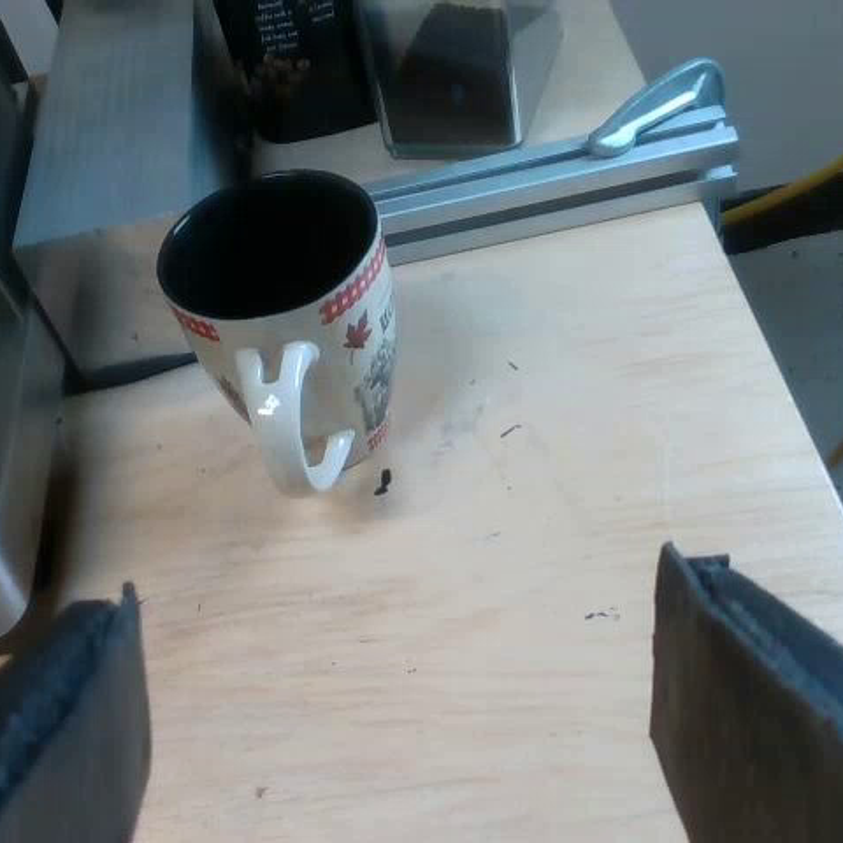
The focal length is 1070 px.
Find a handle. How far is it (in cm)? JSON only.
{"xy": [689, 86], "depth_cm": 52.0}
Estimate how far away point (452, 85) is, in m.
0.560
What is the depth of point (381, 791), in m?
0.349
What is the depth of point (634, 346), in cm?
46.4
